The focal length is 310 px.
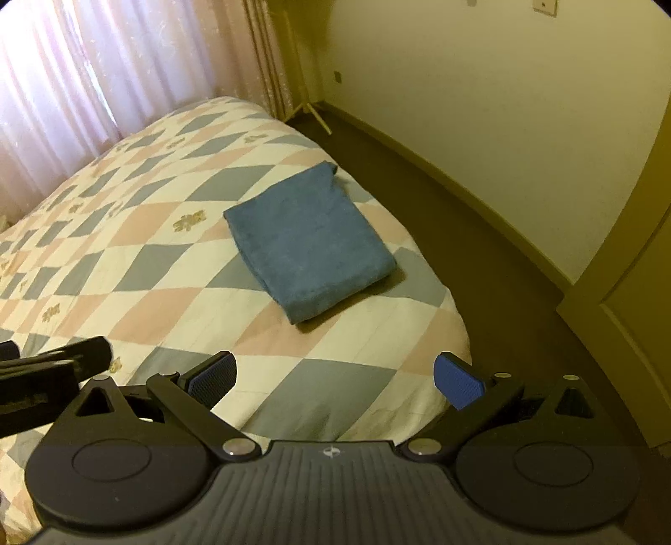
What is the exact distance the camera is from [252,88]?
70.43 inches

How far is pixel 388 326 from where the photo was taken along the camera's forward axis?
47.7 centimetres

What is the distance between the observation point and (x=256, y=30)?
1.450 metres

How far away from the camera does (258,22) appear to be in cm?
141.7

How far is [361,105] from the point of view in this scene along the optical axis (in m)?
1.818

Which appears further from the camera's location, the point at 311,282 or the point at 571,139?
the point at 571,139

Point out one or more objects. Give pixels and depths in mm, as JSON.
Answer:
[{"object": "towel", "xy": [308, 239], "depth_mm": 546}, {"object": "cream wall", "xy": [482, 105], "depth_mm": 1016}]

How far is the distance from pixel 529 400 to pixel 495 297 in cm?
123.0

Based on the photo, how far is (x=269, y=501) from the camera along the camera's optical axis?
4.3 centimetres

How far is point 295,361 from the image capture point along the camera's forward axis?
0.446 m

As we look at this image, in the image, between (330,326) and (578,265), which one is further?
(578,265)

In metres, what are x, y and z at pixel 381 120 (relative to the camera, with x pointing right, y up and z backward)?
(0.306, 1.004, -1.729)

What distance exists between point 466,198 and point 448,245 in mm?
310

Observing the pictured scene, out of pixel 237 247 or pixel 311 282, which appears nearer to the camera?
pixel 311 282

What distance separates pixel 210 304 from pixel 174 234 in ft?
0.795

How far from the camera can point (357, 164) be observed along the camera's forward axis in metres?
1.751

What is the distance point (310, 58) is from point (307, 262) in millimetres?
2094

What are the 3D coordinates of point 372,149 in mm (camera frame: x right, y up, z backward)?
(255, 833, -1824)
